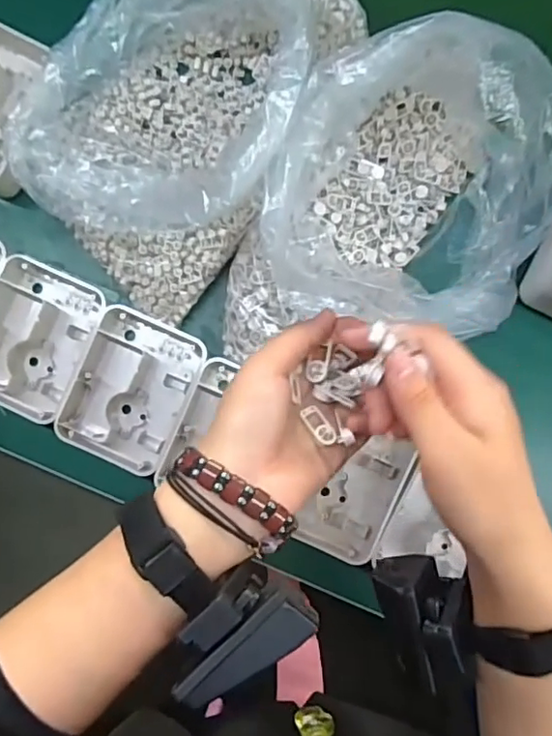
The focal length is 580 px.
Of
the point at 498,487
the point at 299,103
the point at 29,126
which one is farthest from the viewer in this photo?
the point at 29,126

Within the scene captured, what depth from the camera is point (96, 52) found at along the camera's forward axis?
0.507m

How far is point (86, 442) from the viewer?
50.4cm

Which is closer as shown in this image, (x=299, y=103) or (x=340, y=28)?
(x=299, y=103)

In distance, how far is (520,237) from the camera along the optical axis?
19.83 inches

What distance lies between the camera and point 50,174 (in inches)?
19.50

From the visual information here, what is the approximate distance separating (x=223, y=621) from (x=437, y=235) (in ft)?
1.254

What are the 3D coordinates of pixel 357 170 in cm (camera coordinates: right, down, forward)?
(6.9, -16.7, 52.8)

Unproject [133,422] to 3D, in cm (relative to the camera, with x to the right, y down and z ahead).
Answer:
(-13.1, 5.1, 52.3)

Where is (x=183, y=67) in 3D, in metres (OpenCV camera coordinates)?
(-0.084, -0.264, 0.546)

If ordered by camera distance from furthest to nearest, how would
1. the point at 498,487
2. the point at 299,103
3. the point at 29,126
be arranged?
the point at 29,126 > the point at 299,103 > the point at 498,487

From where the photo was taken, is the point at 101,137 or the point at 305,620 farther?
the point at 101,137

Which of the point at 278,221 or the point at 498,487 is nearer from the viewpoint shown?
the point at 498,487

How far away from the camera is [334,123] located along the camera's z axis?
0.463 m

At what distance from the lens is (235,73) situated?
0.548 m

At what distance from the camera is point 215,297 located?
0.536 metres

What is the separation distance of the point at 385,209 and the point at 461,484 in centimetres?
33.6

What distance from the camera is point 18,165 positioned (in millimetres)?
482

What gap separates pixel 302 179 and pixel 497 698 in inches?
15.31

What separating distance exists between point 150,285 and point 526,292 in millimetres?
322

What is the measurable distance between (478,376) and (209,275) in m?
0.311

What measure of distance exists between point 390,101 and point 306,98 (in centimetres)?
12.3

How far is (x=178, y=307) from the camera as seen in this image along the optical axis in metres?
0.517
